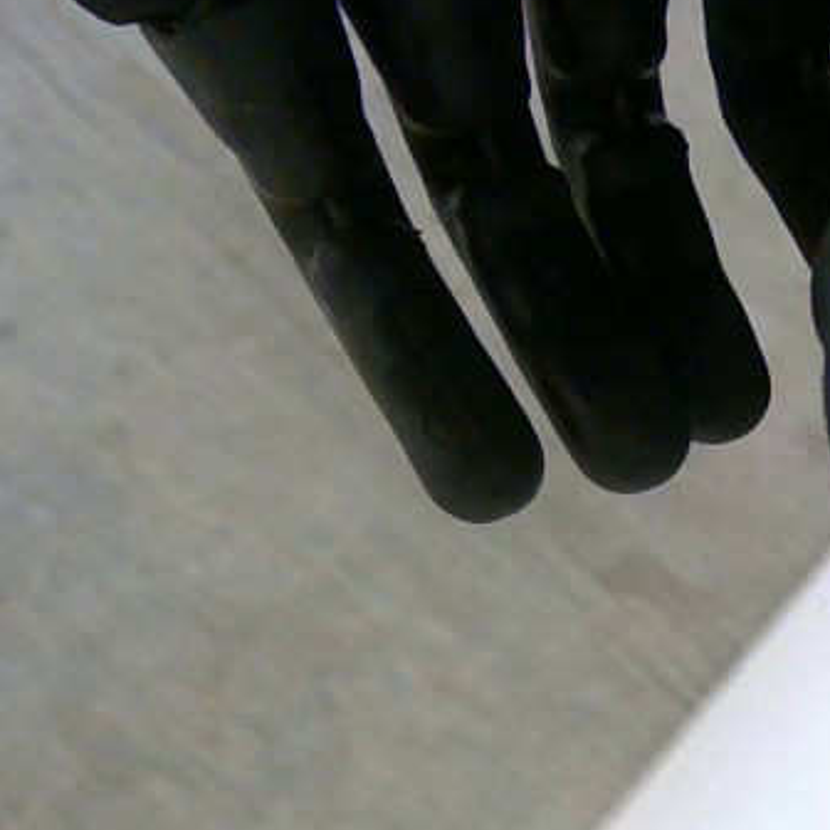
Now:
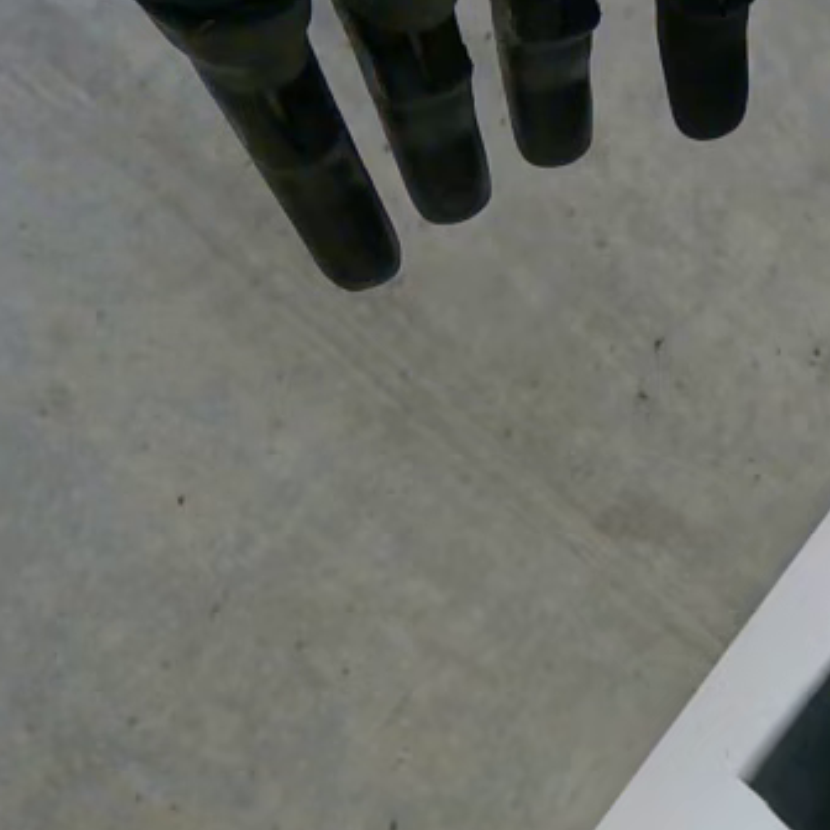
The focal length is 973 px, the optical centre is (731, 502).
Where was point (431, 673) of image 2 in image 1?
[437, 707]
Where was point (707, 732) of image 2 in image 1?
[690, 781]
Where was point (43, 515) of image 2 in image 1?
[94, 538]
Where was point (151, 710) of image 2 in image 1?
[179, 726]
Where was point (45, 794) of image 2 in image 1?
[75, 799]
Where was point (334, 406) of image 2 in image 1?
[369, 455]
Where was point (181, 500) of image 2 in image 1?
[222, 533]
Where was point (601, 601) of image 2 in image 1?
[597, 651]
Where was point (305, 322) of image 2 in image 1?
[348, 375]
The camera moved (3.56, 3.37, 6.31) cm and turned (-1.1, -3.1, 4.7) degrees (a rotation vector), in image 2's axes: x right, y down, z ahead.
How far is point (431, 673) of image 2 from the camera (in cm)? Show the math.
In image 1: (437, 707)
Lens distortion: small
Corrected for the turn = (437, 707) rotated by (1.1, 3.1, -4.7) degrees = (511, 706)
Parallax in x = 511 - 431 = 80 px
Pixels from centre = 511 - 731 = -220 px
Depth = (focal length × move right - pixels from centre × move ahead) / parallax = (973 × 3.56 - (-220) × 6.31) / 80 = (3463.88 - (-1388.2)) / 80 = 4852.08 / 80 = 60.7 cm
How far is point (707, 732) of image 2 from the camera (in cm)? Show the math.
In image 1: (690, 781)
Lens distortion: small
Corrected for the turn = (690, 781) rotated by (1.1, 3.1, -4.7) degrees = (765, 761)
Parallax in x = 765 - 707 = 58 px
Pixels from centre = 765 - 731 = 34 px
Depth = (focal length × move right - pixels from centre × move ahead) / parallax = (973 × 3.56 - 34 × 6.31) / 58 = (3463.88 - 214.54) / 58 = 3249.34 / 58 = 56.0 cm
